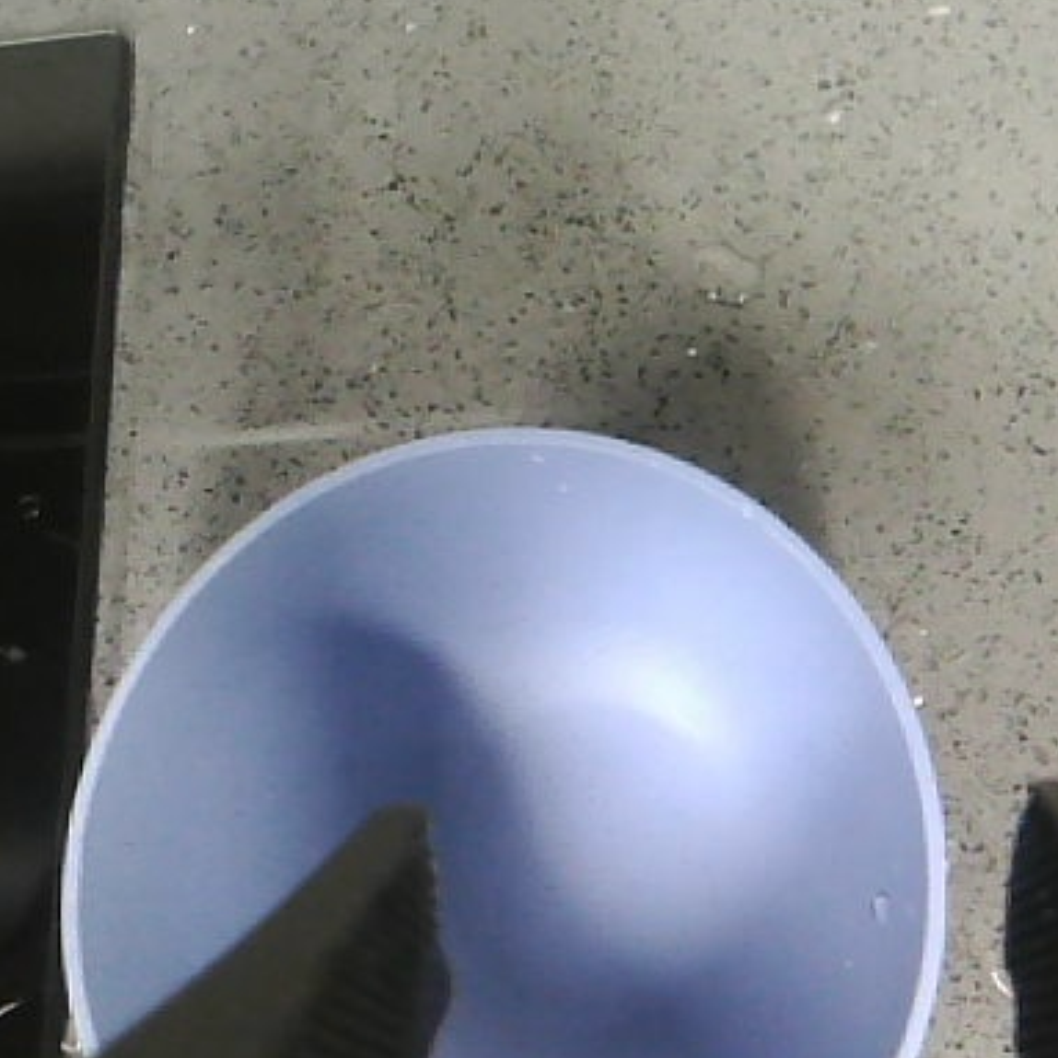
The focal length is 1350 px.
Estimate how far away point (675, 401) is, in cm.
31.5
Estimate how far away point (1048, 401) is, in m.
0.30
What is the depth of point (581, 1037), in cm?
27.1
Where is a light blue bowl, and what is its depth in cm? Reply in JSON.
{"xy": [540, 636], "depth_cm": 29.5}
